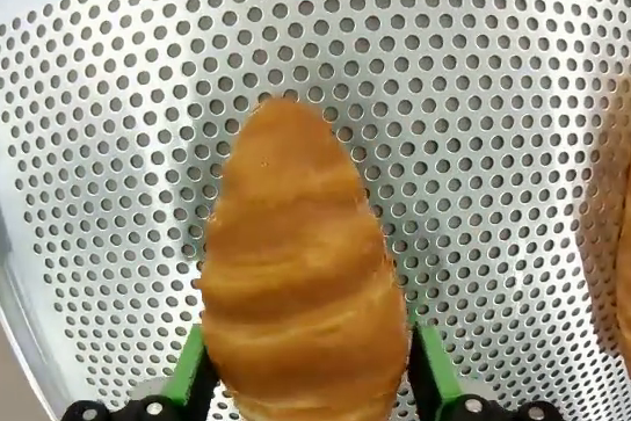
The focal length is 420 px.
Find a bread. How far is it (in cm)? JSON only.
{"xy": [301, 285], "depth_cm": 10.9}
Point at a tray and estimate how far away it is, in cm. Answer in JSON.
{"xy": [464, 74], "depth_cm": 12.8}
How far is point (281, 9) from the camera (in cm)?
12.2
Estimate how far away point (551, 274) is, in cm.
15.3
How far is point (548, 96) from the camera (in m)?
0.130
